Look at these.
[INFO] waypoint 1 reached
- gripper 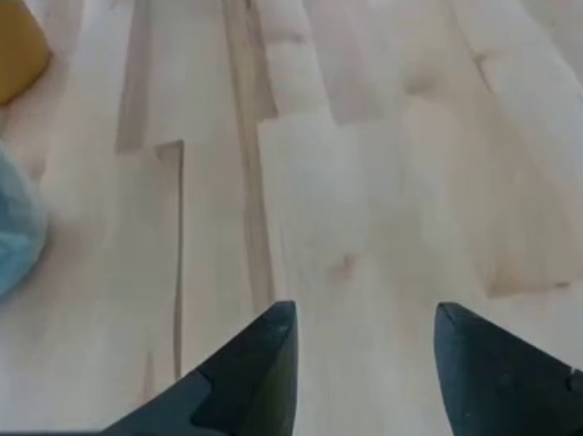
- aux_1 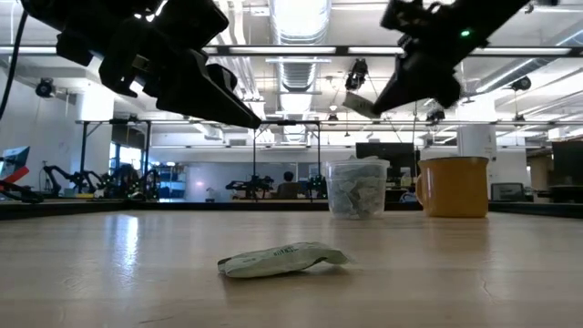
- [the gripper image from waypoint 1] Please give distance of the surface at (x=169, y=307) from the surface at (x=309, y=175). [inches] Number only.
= 3.8
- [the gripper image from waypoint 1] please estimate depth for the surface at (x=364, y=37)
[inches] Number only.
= 13.3
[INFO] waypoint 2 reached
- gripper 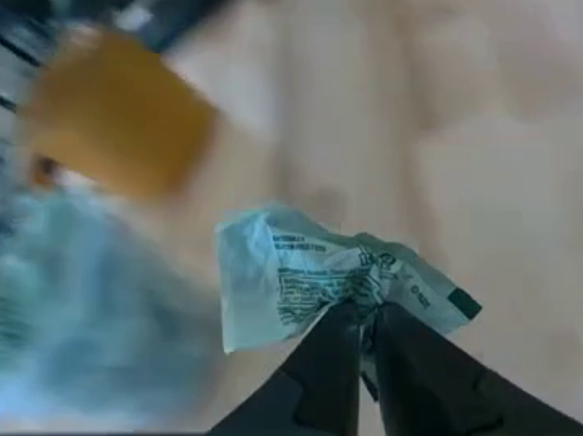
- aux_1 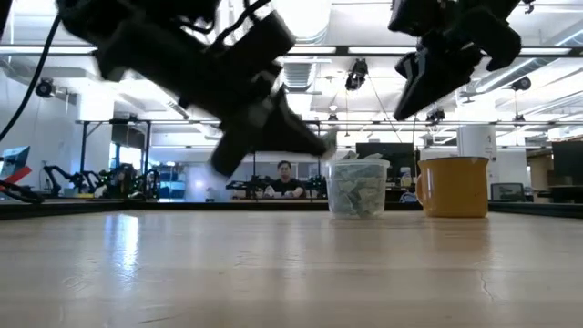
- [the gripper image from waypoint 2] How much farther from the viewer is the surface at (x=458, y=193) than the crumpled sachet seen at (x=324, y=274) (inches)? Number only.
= 3.7
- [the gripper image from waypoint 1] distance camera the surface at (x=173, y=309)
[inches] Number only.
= 9.5
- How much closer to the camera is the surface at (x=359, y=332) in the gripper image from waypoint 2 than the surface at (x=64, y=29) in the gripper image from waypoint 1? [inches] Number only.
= 13.0
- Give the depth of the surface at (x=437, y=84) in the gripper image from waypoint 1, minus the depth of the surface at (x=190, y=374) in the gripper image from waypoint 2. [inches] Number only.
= 2.1
